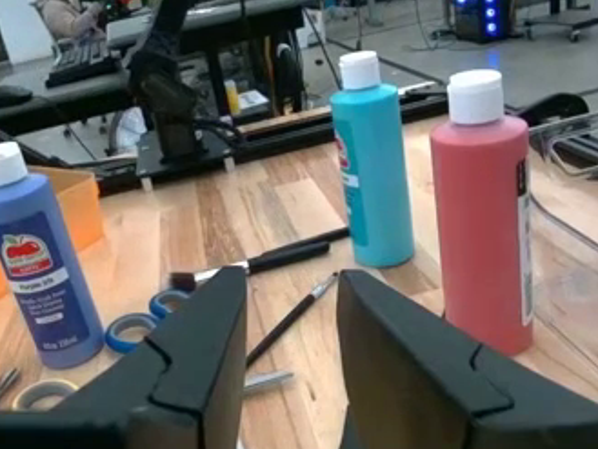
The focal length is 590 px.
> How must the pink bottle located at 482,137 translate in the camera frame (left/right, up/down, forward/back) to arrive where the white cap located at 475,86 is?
0.3 cm left, 2.6 cm up, 0.1 cm forward
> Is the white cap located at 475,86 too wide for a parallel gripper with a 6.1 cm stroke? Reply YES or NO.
NO
